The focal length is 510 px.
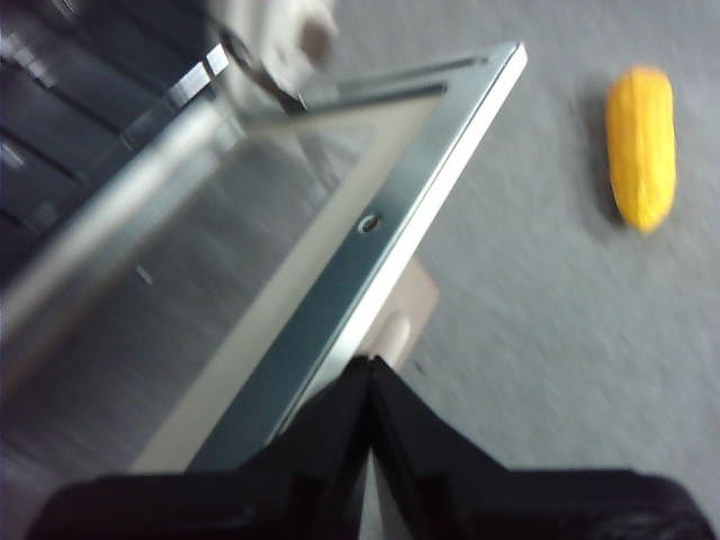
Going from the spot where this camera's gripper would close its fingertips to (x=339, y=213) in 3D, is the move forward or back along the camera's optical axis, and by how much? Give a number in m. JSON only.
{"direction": "forward", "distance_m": 0.038}

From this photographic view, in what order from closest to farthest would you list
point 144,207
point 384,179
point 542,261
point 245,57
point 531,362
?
point 384,179 < point 245,57 < point 144,207 < point 531,362 < point 542,261

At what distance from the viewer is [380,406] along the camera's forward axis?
0.338 feet

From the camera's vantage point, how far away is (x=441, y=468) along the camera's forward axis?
0.258 feet

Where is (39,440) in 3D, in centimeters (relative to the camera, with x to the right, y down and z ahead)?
(-15.3, 7.9, 23.9)

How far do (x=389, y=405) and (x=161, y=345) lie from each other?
0.651 ft

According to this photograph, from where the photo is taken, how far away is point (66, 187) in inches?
9.98

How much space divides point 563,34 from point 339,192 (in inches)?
13.46

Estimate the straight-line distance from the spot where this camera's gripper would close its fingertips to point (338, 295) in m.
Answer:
0.025

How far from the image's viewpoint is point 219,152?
297 mm

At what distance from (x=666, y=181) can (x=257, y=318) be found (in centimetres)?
32.3

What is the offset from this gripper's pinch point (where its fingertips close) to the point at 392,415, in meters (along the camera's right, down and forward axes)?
(0.003, -0.002, -0.026)

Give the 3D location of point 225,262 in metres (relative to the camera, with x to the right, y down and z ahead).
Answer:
(-0.080, -0.005, 0.284)

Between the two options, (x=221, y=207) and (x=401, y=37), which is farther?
(x=401, y=37)

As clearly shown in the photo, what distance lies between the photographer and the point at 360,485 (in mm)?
108

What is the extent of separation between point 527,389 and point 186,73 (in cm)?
26.6

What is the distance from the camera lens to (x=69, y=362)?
0.252m

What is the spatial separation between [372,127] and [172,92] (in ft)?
0.484

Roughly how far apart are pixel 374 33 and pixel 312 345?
312mm

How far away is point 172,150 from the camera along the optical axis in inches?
11.14

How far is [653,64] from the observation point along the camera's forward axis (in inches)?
17.06

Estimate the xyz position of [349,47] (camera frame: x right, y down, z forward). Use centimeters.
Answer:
(-1.4, -15.6, 35.8)

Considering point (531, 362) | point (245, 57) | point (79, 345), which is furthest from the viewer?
point (531, 362)

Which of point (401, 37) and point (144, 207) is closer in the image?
point (144, 207)

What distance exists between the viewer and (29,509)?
0.751 ft

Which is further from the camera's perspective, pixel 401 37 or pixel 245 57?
pixel 401 37

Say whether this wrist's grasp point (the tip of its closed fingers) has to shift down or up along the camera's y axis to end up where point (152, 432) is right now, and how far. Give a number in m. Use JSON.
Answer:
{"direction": "down", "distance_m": 0.050}
